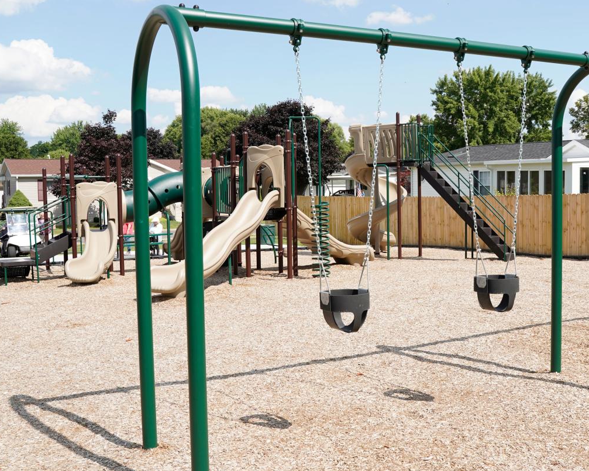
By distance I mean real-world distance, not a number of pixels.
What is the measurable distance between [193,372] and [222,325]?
229 inches

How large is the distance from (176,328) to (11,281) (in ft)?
24.9

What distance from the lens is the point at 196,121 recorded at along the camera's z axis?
3798mm

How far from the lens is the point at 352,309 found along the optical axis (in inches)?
194

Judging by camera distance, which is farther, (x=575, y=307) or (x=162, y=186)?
(x=162, y=186)

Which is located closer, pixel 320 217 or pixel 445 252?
pixel 320 217

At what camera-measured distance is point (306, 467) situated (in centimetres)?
436

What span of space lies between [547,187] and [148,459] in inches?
1282

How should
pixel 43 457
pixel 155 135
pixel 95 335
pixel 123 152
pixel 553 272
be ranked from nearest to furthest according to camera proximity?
pixel 43 457, pixel 553 272, pixel 95 335, pixel 123 152, pixel 155 135

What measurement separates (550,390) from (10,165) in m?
58.2

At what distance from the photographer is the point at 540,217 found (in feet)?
63.9

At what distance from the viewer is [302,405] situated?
5688 millimetres

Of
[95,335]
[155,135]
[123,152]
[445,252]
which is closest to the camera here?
[95,335]

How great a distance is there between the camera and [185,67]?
3805mm

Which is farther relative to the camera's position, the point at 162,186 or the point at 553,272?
the point at 162,186

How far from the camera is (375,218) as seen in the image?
1939 cm

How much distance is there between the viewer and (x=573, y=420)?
16.7 feet

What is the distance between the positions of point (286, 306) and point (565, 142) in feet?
94.8

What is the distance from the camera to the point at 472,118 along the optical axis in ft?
191

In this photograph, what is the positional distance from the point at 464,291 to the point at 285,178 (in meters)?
4.86

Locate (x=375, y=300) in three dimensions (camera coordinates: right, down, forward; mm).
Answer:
(1342, 1075, 11485)

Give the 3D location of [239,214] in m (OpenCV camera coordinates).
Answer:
(-1.09, -0.41, 13.88)

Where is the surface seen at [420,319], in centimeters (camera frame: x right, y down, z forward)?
(173, 116, 949)
